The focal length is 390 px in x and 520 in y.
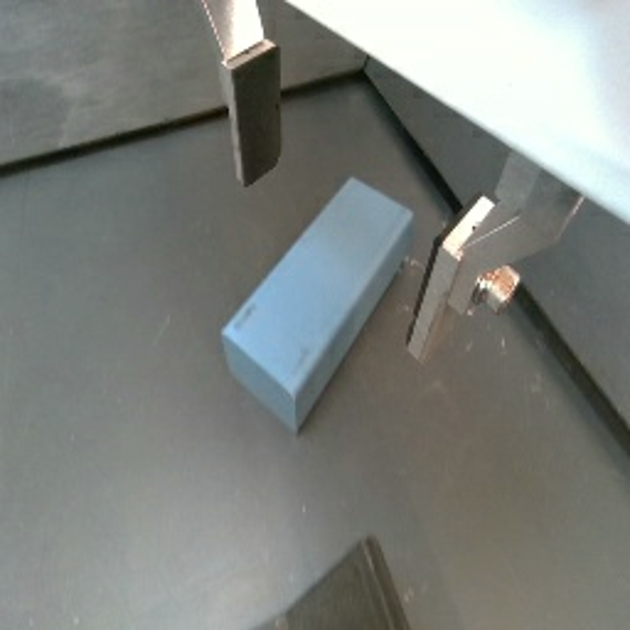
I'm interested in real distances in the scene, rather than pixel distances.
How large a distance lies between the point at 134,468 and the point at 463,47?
0.526 feet

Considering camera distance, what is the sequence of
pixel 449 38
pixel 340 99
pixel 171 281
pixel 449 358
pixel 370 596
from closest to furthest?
1. pixel 449 38
2. pixel 370 596
3. pixel 449 358
4. pixel 171 281
5. pixel 340 99

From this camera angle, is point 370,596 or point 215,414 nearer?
point 370,596

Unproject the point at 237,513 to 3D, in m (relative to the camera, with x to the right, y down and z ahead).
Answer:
(-0.028, 0.058, 0.152)

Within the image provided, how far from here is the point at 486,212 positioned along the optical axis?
0.336ft

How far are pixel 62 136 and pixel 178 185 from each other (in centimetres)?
8.6

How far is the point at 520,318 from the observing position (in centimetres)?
19.7

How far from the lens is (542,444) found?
0.164 meters

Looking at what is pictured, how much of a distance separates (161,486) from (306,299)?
0.084 metres

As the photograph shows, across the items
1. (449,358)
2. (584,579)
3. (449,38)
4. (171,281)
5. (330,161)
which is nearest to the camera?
(449,38)

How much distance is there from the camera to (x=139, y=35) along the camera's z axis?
0.261 metres

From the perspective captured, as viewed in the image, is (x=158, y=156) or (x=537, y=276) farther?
(x=158, y=156)

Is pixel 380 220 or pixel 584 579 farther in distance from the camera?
pixel 380 220

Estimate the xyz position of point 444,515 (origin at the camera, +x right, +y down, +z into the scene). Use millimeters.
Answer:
(54, 58, 151)

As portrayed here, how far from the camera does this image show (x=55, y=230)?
0.760ft

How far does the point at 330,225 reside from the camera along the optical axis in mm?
193

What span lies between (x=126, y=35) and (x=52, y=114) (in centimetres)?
6.3

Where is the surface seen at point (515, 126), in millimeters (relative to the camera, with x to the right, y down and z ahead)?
(38, -26, 69)

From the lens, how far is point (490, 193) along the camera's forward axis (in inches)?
8.41

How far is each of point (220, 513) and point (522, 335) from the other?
6.16 inches

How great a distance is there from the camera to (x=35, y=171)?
26.0cm

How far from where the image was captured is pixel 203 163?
0.858 ft

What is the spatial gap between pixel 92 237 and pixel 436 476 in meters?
0.213
